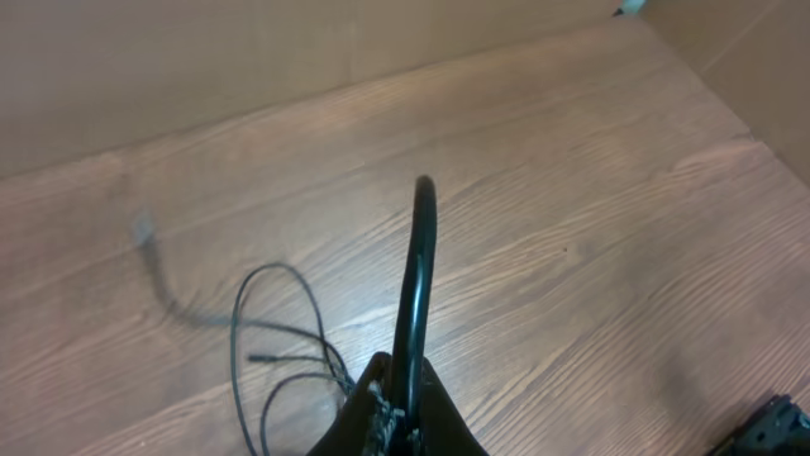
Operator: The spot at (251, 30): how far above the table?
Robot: 14.6cm
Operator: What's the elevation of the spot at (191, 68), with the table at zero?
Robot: 10.7cm
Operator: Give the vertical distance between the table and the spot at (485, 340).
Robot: 0.0cm
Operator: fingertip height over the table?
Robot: 44.8cm
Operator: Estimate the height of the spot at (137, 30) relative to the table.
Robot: 17.5cm
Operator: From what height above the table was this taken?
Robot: 54.8cm
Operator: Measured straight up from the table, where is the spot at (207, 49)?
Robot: 13.1cm
